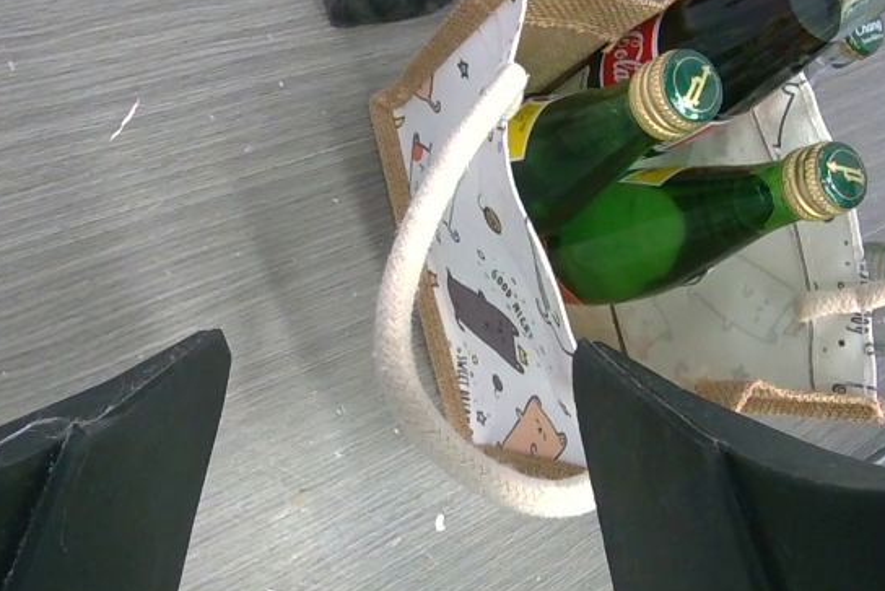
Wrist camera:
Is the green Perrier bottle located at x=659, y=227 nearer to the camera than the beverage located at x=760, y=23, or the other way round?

The beverage, by the look of it.

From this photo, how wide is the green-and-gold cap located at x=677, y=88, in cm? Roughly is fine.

I'd say 3 cm.

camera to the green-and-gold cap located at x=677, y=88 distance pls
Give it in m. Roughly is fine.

The green-and-gold cap located at x=677, y=88 sits about 0.20 m away.

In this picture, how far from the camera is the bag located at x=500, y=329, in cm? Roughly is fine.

Looks like 30 cm.

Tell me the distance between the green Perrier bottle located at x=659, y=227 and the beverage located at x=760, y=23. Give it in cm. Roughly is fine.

About 9 cm.

